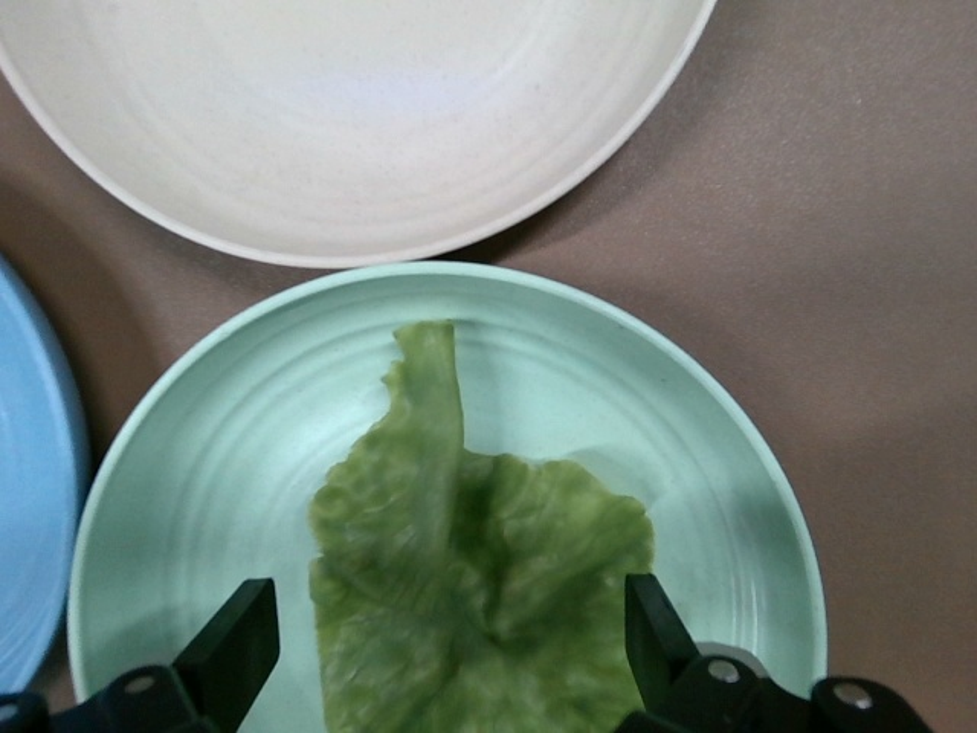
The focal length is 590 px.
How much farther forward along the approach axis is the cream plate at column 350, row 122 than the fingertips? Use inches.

0.6 inches

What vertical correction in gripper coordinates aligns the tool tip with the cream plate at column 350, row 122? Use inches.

5.0 inches up

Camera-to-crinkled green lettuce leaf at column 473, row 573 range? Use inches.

6.4 inches

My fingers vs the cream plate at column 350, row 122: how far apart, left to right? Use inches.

1.1 inches left

